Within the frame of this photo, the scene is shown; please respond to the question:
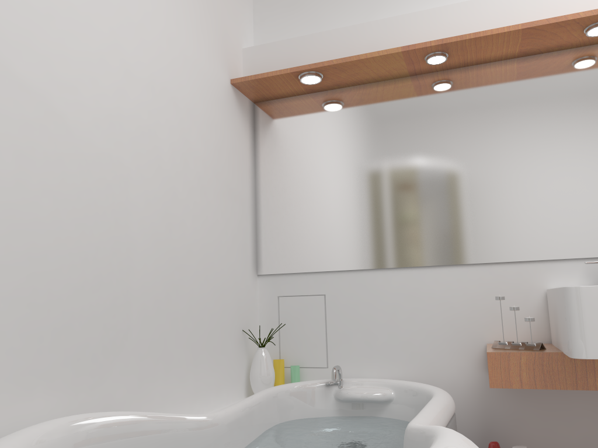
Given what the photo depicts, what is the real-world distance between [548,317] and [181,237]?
149cm

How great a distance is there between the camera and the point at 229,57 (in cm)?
244

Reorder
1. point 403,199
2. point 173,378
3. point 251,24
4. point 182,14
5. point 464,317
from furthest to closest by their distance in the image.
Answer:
point 251,24
point 403,199
point 464,317
point 182,14
point 173,378

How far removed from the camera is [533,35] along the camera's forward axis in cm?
206

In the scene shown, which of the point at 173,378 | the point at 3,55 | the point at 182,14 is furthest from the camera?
the point at 182,14

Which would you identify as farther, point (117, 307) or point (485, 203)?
point (485, 203)

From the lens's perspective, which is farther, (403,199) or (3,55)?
(403,199)

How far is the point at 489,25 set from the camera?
2.19 meters

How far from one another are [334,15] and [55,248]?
185cm

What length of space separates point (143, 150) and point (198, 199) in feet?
1.22

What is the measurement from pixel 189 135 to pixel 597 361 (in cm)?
166

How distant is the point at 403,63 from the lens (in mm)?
2279

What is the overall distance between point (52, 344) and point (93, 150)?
560mm

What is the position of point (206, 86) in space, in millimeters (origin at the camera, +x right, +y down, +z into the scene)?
(-394, -585, 2202)

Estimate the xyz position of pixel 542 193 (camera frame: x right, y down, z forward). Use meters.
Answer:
(1.01, -0.13, 2.15)

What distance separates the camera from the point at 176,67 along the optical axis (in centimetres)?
199

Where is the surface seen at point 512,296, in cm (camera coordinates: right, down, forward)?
(88, 30, 214)

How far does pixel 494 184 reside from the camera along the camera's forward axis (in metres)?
2.22

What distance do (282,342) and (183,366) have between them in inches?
26.8

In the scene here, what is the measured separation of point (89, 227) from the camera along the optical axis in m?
1.48

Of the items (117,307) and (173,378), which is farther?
(173,378)

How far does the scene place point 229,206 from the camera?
7.59 ft

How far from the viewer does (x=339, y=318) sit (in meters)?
2.38
